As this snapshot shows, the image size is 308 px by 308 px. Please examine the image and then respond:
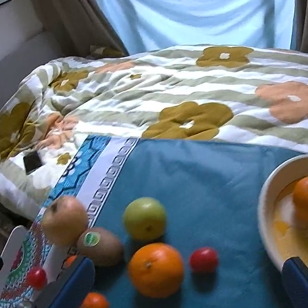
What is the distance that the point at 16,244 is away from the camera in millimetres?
305

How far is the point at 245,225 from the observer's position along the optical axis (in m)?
0.250

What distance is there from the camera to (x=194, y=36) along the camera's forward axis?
1389mm

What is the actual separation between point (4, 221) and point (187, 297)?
1195mm

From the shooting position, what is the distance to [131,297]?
0.739 feet

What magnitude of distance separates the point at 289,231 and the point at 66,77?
1356 mm

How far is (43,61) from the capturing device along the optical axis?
138.3cm

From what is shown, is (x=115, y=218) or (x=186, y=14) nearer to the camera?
(x=115, y=218)

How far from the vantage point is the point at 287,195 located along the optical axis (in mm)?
255

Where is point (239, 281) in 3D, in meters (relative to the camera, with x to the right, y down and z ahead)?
(0.092, 0.139, 0.204)

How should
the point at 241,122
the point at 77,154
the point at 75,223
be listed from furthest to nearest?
the point at 241,122 > the point at 77,154 > the point at 75,223

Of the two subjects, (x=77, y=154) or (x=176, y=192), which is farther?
(x=77, y=154)

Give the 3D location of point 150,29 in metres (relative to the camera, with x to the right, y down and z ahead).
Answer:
(-0.058, -0.908, 1.448)

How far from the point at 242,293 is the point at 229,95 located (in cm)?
70.3

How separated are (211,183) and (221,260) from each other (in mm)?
116

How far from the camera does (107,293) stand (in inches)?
9.28

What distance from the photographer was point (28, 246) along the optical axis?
1.048 feet

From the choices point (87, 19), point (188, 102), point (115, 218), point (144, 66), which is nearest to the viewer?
point (115, 218)

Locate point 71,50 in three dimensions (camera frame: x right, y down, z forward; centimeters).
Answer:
(-68.1, -85.7, 159.0)

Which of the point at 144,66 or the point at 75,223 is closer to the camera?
the point at 75,223

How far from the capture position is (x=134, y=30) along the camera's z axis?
4.879ft

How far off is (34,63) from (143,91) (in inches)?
37.47

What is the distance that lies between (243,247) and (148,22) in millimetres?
1601
